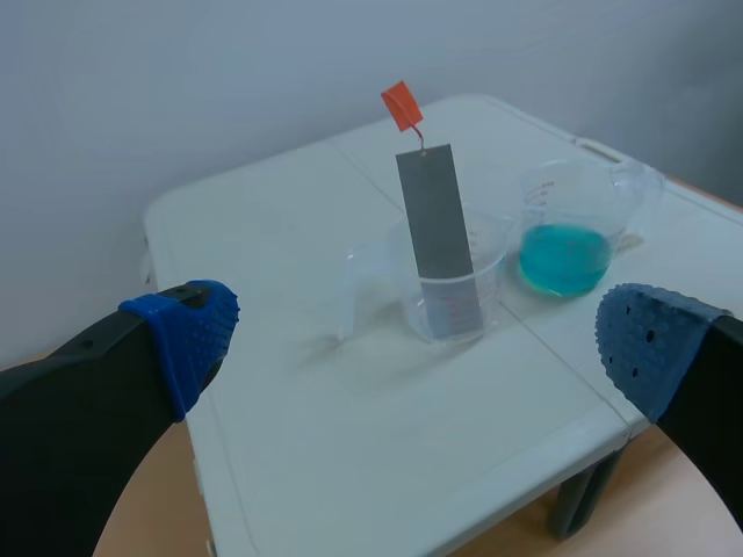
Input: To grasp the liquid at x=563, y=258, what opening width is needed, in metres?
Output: 0.07 m
